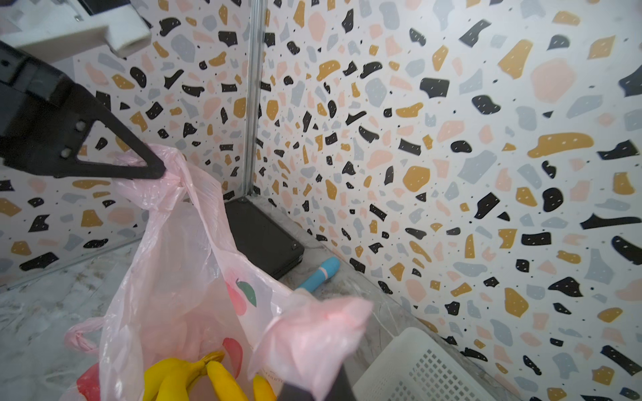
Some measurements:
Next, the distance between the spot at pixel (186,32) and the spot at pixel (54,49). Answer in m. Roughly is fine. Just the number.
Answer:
0.52
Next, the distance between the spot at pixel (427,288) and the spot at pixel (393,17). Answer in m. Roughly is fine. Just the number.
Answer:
0.61
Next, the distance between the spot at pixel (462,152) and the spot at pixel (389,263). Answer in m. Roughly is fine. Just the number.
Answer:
0.33
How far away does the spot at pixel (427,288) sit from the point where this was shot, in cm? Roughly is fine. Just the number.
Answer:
60
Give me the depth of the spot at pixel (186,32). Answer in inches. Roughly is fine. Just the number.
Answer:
22
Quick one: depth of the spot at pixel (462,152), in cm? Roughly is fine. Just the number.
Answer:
47
